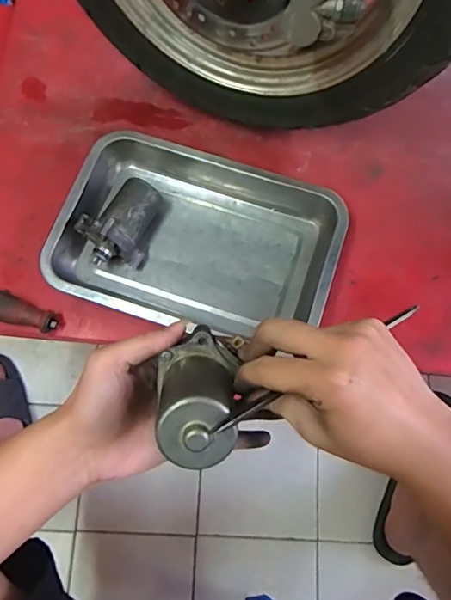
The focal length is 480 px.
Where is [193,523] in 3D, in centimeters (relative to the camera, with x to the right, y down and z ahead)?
(-5.4, 37.1, 80.3)

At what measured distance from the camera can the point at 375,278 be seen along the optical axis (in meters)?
0.58

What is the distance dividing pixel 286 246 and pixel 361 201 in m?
0.12

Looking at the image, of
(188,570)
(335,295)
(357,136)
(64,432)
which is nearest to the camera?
(64,432)

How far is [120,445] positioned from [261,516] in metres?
0.56

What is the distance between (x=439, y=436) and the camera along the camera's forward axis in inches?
11.32

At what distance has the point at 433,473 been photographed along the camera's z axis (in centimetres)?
28.7

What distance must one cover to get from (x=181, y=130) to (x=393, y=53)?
0.909ft

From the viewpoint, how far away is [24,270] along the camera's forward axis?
578 mm

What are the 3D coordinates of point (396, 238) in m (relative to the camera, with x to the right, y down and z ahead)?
(0.211, -0.076, 0.599)

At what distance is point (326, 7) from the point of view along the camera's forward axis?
0.37 m

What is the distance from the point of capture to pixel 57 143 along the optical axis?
627 mm

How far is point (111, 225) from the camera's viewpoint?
52.3 centimetres

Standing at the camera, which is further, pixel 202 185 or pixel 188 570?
pixel 188 570

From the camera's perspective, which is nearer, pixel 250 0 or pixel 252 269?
pixel 250 0

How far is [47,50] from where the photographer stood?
66.7 centimetres

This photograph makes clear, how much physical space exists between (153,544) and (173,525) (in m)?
0.04

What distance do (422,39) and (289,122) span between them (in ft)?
0.56

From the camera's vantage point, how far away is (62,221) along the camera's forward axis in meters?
0.55

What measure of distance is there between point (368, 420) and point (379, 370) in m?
0.03

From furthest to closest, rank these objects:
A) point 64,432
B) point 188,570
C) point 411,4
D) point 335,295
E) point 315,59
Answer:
point 188,570 > point 335,295 > point 315,59 > point 411,4 > point 64,432

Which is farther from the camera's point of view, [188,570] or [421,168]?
[188,570]

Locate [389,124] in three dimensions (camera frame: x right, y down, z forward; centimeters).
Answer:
(21.5, -23.0, 63.3)
